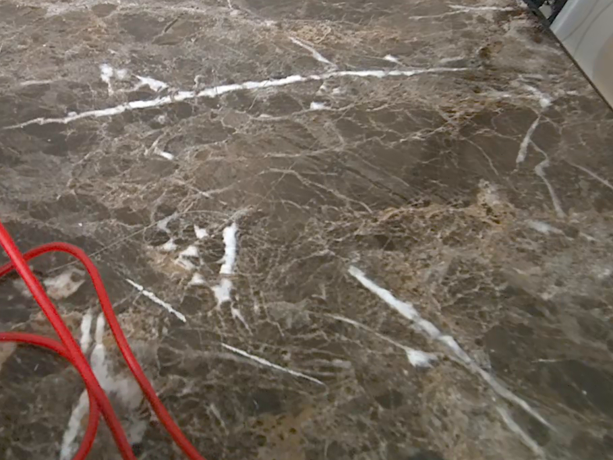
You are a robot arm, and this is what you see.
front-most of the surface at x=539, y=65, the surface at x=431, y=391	the surface at x=431, y=391
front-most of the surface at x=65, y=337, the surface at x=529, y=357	the surface at x=65, y=337
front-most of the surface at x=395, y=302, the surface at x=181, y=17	the surface at x=395, y=302
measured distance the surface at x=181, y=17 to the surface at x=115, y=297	201 millimetres
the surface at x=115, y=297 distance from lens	173 millimetres
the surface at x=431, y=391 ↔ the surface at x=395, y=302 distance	35 millimetres
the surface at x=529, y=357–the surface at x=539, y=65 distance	205 millimetres
